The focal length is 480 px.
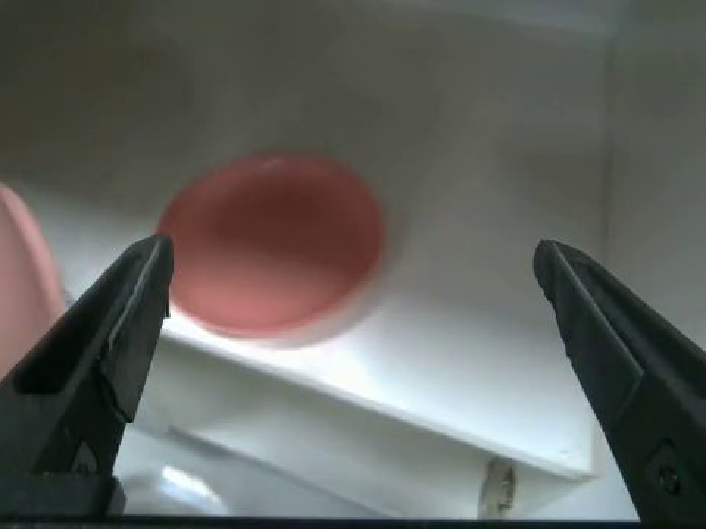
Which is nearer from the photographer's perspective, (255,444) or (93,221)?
(93,221)

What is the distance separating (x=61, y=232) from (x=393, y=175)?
28.7 cm

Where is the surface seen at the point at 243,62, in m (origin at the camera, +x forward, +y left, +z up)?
(0.548, 0.127, 0.234)

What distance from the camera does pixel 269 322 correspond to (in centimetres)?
33.0

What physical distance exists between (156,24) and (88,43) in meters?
0.086

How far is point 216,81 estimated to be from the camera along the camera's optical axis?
523 mm

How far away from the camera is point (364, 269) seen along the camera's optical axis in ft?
1.183

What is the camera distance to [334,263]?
14.19 inches

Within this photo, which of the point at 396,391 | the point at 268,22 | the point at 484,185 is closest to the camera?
the point at 396,391

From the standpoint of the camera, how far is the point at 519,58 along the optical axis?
0.563 m

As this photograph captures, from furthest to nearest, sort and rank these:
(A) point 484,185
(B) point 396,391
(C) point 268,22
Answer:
1. (C) point 268,22
2. (A) point 484,185
3. (B) point 396,391

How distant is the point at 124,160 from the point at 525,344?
37.8cm

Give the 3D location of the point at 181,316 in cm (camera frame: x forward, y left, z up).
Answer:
(32.7, 11.9, -3.6)

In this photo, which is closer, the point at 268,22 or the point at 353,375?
the point at 353,375

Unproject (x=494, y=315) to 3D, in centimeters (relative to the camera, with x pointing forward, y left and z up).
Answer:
(34.7, -9.9, -3.6)

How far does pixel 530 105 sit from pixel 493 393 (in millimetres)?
329

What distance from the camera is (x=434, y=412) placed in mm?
301

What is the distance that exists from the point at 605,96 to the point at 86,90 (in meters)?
0.549

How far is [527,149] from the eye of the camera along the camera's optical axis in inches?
18.29

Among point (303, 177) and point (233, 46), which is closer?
point (303, 177)

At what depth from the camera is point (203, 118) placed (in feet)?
1.578

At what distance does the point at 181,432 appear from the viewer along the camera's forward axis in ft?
1.844

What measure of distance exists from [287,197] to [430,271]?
13.1 centimetres
